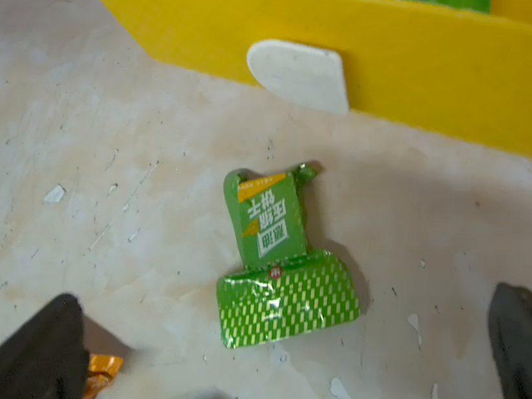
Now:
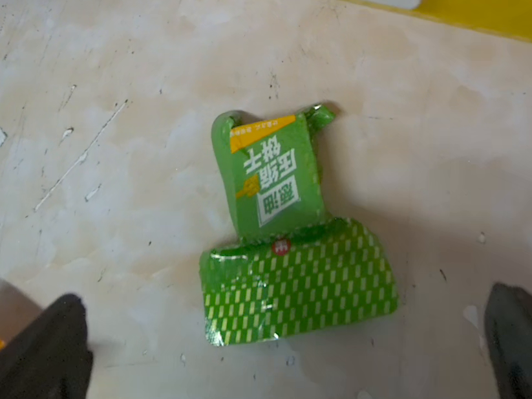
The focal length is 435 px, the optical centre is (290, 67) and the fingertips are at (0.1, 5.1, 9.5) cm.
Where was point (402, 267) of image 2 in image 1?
[363, 286]
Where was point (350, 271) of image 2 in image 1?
[325, 289]
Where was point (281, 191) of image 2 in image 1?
[275, 230]
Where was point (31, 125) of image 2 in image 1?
[84, 182]
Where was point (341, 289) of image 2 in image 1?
[318, 302]
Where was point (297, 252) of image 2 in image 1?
[287, 276]
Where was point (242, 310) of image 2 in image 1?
[248, 320]
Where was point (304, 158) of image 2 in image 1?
[292, 205]
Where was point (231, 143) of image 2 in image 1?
[239, 195]
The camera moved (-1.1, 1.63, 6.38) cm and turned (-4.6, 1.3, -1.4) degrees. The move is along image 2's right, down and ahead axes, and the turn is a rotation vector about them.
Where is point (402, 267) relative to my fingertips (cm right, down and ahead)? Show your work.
In image 1: (363, 286)
Lens distortion: small
Without the rotation = (363, 286) rotated by (4.6, -1.3, 1.4) degrees = (346, 245)
Parallax in x = 346 − 402 = -56 px
Pixels from centre = 346 − 290 = 56 px
Depth = (focal length × move right − pixels from centre × move ahead) ÷ parallax = (435 × (-1.1) − 56 × 6.38) ÷ (-56) = (-478.5 − 357.28) ÷ (-56) = -835.78 ÷ (-56) = 14.9 cm
Right of the camera ≈ 3.9 cm
Down from the camera ≈ 6.4 cm
From the fingertips = (right, down, depth) − fingertips = (3.9, 6.4, 14.9) − (0.1, 5.1, 9.5) = (3.8, 1.3, 5.4) cm
If I closed now, would that point be between the fingertips? no
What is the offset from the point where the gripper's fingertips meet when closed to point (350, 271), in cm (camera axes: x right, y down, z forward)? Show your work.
In image 1: (325, 289)
Lens distortion: small
Without the rotation = (325, 289) rotated by (4.6, -1.3, 1.4) degrees = (309, 247)
Parallax in x = 309 − 350 = -41 px
Pixels from centre = 309 − 290 = 19 px
Depth = (focal length × move right − pixels from centre × move ahead) ÷ parallax = (435 × (-1.1) − 19 × 6.38) ÷ (-41) = (-478.5 − 121.22) ÷ (-41) = -599.72 ÷ (-41) = 14.6 cm
Right of the camera ≈ 2.0 cm
Down from the camera ≈ 6.4 cm
From the fingertips = (right, down, depth) − fingertips = (2.0, 6.4, 14.6) − (0.1, 5.1, 9.5) = (1.9, 1.3, 5.1) cm
If I closed now, would that point be between the fingertips? no
